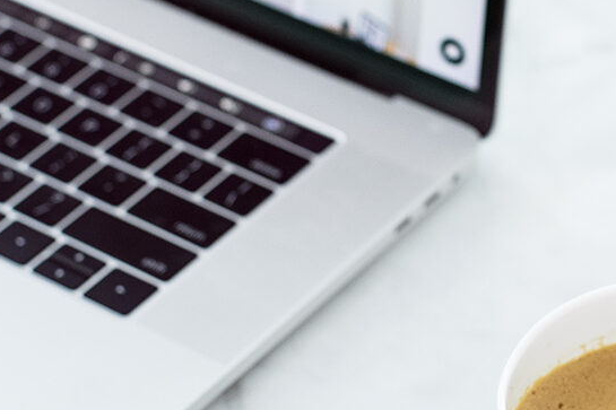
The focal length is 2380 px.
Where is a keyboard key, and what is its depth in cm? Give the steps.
Location: (130, 244)
Opposite edges: (70, 221), (184, 267)
Size in pixels = sqrt((184 - 70)^2 + (267 - 221)^2) = 123 px
Physical size ≈ 3.9 cm
Depth = focal length * physical size / size in pixels = 2380 * 3.9 / 123 = 75.5 cm
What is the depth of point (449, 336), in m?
0.743
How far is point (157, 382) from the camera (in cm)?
70.3
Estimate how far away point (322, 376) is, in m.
0.727
